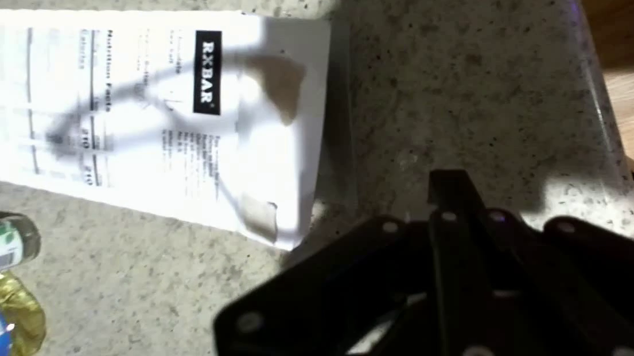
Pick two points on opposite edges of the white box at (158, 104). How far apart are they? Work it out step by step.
True size: about 12.1 cm
Opposite edges: (147, 211), (168, 11)
Size in the image = sqrt((168 - 147)^2 + (211 - 11)^2) = 201 px
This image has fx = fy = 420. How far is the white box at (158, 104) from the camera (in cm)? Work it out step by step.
Depth = focal length * true size / size in the image = 420 * 12.1 / 201 = 25.3 cm
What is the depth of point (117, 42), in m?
0.253
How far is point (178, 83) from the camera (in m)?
0.241
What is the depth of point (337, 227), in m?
0.285
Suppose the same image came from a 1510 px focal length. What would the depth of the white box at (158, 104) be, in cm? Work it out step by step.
Depth = focal length * true size / size in the image = 1510 * 12.1 / 201 = 90.9 cm
